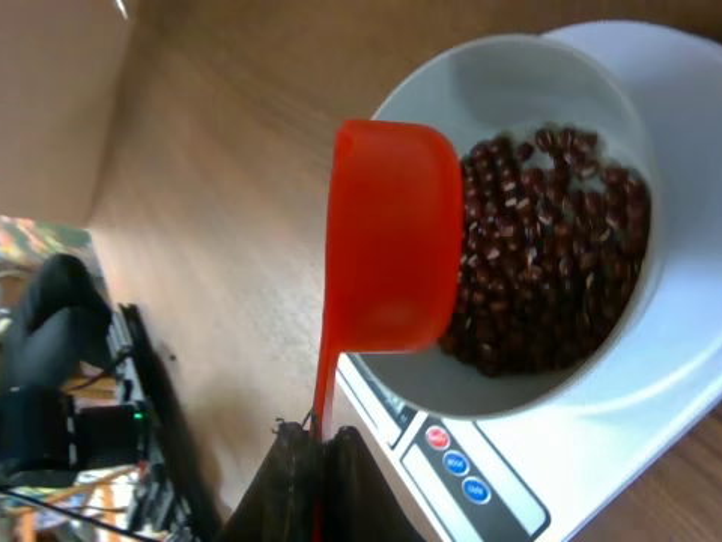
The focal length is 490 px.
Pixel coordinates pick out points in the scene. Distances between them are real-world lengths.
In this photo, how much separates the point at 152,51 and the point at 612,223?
729 mm

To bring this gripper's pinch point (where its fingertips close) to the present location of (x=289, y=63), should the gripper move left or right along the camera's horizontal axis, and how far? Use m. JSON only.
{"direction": "left", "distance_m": 0.054}

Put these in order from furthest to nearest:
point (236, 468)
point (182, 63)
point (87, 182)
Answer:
point (87, 182) → point (182, 63) → point (236, 468)

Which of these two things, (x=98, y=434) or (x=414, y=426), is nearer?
(x=414, y=426)

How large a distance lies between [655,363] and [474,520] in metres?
0.111

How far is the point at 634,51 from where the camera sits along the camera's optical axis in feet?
0.548

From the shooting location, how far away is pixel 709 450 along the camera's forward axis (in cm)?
17.6

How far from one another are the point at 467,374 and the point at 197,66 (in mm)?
520

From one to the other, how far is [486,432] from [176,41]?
625 millimetres

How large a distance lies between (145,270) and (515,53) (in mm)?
588

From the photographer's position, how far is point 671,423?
0.545 ft

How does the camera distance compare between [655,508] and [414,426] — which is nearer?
[655,508]

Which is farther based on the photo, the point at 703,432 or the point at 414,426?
the point at 414,426

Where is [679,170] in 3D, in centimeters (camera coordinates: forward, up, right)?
(15.4, 3.0, 9.6)

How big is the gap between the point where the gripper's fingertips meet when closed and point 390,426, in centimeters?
17.8

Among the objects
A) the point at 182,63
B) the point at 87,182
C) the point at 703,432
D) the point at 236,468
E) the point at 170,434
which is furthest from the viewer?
the point at 87,182

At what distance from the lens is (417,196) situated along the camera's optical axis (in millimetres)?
100

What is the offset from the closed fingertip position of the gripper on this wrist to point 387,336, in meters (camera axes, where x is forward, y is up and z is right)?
(0.005, 0.022, 0.012)

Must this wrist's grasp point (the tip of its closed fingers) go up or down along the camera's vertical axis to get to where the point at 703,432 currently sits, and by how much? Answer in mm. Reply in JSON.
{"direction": "down", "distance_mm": 22}

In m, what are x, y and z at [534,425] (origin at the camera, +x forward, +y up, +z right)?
(0.199, -0.061, 0.069)

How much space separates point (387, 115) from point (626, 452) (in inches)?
5.85

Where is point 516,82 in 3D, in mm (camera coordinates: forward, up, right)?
(168, 64, 52)

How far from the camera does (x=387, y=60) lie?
0.317 meters

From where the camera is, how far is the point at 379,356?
0.187m

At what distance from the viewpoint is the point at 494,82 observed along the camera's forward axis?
0.172 m

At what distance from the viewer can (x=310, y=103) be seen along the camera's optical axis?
1.239ft

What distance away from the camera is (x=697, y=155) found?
0.151 meters
